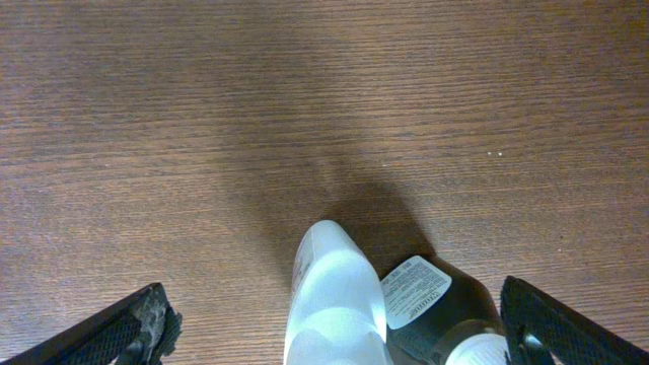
What movement along the gripper's own three axes takes its tips to the white cap?
A. 57 mm to the left, then 32 mm up, then 9 mm forward
B. 57 mm to the right, then 32 mm down, then 9 mm forward
C. 57 mm to the left, then 32 mm down, then 9 mm forward
D. 57 mm to the right, then 32 mm up, then 9 mm forward
Answer:
B
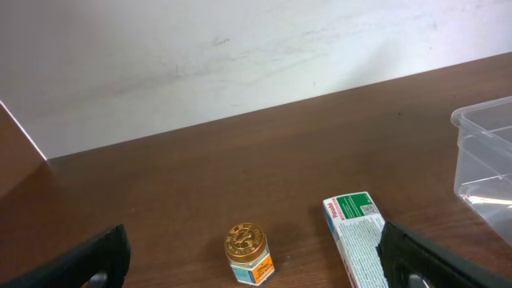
What movement along the gripper's own three axes takes its tips to the small gold-lidded jar?
A. 9 mm to the left, then 114 mm down, then 100 mm forward
B. 9 mm to the left, then 114 mm up, then 100 mm forward
Answer:
A
